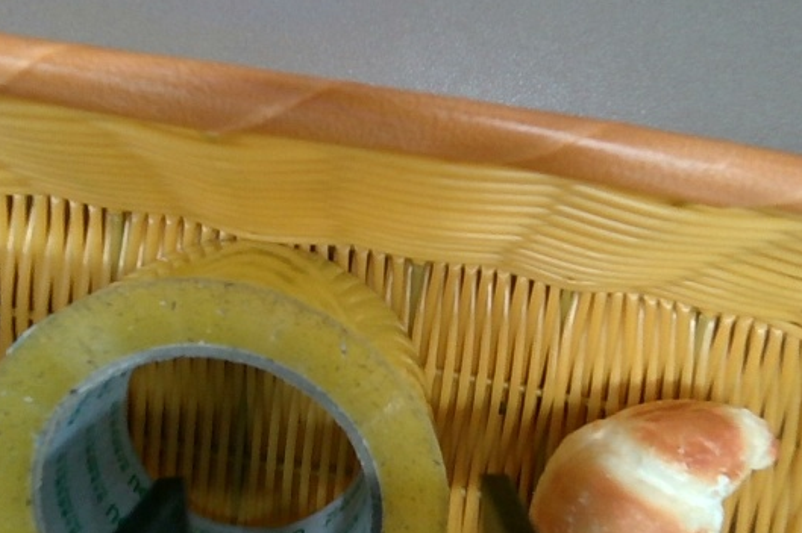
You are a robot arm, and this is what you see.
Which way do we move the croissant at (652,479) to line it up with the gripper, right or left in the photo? Left
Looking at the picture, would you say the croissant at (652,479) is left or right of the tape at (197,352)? Right
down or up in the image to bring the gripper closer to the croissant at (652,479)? Up
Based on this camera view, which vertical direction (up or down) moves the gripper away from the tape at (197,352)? Down
